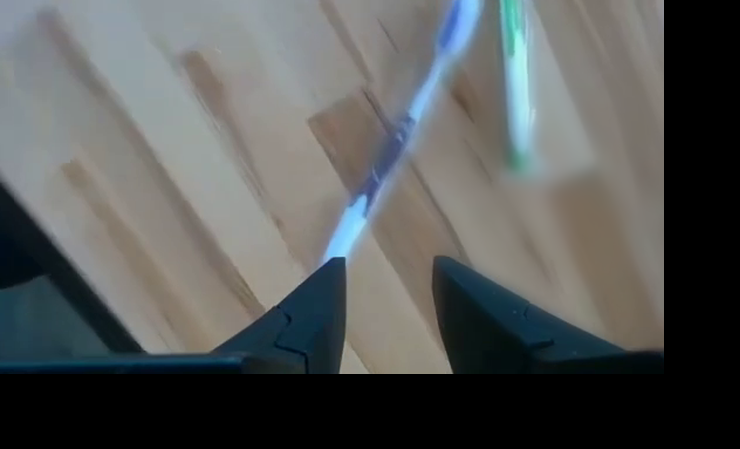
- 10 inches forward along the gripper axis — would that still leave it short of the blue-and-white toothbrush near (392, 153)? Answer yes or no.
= no
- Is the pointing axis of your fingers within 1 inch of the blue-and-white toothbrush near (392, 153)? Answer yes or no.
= yes
